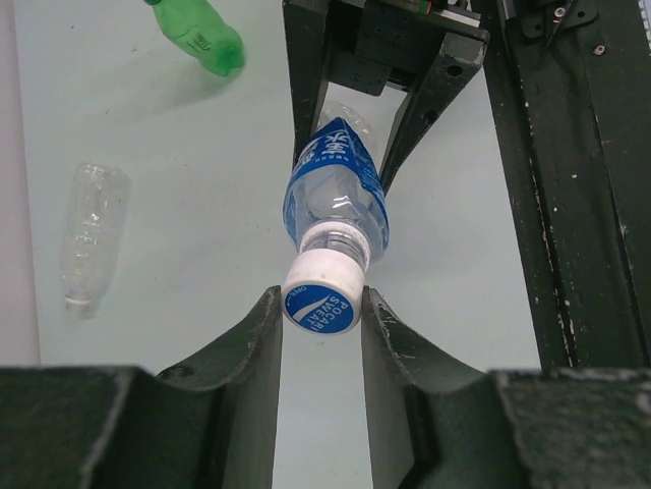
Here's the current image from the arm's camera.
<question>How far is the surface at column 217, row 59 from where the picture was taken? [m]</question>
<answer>0.494</answer>
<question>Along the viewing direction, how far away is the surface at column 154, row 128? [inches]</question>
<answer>22.4</answer>
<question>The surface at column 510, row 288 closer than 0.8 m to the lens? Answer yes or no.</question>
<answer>Yes.</answer>
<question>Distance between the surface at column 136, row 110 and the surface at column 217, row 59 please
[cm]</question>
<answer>17.1</answer>
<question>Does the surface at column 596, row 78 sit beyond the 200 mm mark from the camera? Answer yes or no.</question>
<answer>Yes.</answer>
